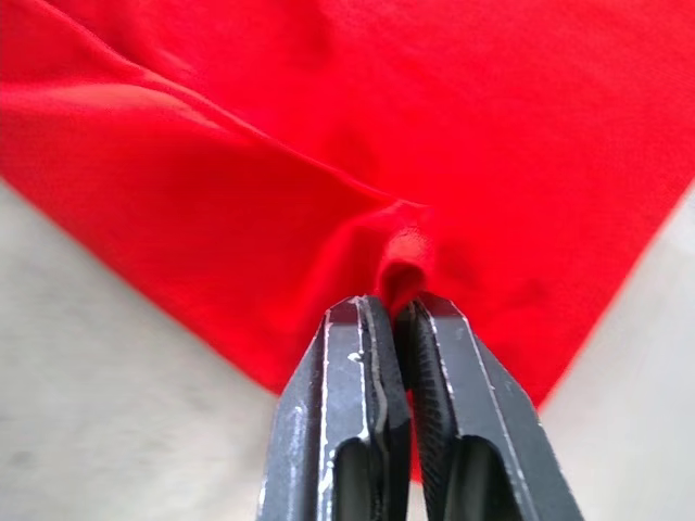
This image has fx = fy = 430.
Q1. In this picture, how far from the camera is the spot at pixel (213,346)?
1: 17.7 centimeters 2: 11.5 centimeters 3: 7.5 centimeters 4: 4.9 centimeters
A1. 2

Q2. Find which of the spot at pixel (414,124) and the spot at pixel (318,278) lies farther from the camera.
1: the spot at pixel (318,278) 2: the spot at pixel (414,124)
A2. 2

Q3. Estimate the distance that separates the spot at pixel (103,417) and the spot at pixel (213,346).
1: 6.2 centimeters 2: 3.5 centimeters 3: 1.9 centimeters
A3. 2

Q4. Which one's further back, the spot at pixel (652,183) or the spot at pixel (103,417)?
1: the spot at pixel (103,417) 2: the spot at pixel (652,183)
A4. 2

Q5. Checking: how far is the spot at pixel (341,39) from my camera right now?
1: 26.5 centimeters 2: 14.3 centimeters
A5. 2

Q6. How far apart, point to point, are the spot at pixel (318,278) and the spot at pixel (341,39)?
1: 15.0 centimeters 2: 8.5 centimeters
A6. 2

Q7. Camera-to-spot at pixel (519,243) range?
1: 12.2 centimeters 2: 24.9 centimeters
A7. 1

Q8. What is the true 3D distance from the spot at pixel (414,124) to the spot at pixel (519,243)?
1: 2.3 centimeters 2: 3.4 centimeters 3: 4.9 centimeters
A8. 3

